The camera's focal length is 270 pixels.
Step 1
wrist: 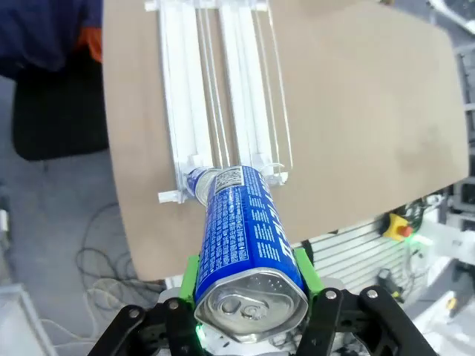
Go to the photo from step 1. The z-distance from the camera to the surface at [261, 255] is eleven centimetres.
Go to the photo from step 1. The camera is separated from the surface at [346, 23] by fifty-five centimetres.
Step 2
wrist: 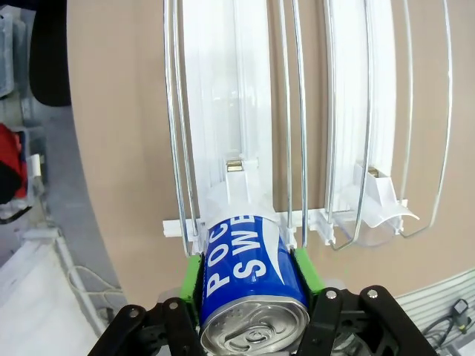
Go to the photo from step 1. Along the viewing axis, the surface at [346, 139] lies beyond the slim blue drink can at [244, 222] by forty-three centimetres.
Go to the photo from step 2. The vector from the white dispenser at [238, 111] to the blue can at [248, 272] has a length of fourteen centimetres.
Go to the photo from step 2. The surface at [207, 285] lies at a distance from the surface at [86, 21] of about twenty-three centimetres.
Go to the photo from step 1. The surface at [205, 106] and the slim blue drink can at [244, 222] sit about thirty-seven centimetres from each other.
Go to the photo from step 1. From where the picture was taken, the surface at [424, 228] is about eighty-six centimetres away.
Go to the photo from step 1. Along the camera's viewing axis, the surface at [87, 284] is one hundred twenty-four centimetres out.
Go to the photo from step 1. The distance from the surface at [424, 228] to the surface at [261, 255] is one hundred two centimetres.
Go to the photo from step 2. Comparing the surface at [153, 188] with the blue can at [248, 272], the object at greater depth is the surface at [153, 188].
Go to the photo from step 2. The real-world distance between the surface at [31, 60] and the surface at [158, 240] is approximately seventy-nine centimetres.
